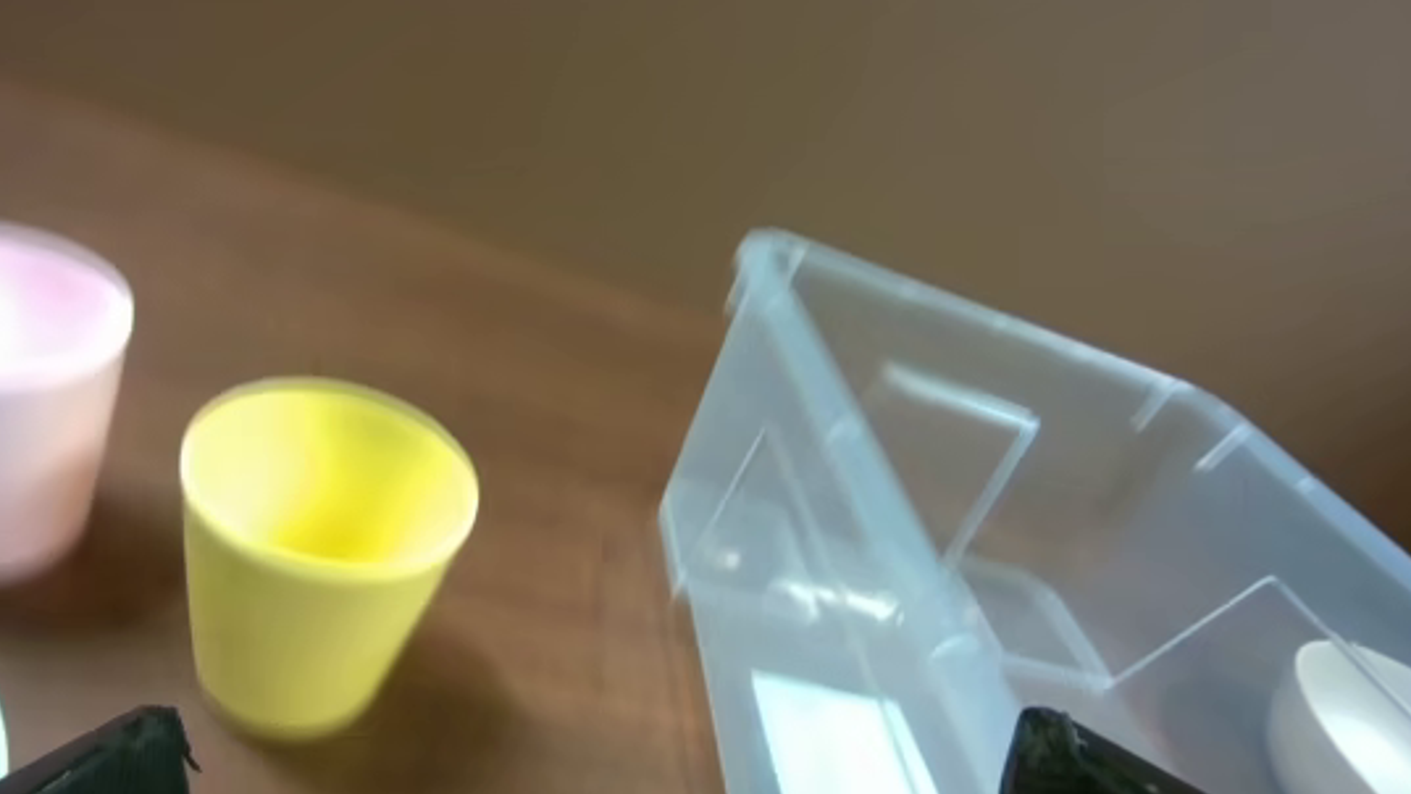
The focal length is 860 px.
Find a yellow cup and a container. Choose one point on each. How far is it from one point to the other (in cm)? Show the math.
Yellow cup: pixel (327, 477), depth ≈ 26.6 cm
Container: pixel (994, 529), depth ≈ 45.3 cm
Offset in the image plane ≈ 29.7 cm
Depth offset = 45.3 - 26.6 = 18.7 cm
Total distance = √(offset in the image plane² + depth offset²) = √(29.7² + 18.7²) = 35.1 cm
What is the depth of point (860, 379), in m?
0.396
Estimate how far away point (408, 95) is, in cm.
53.3
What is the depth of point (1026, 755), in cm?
9.1
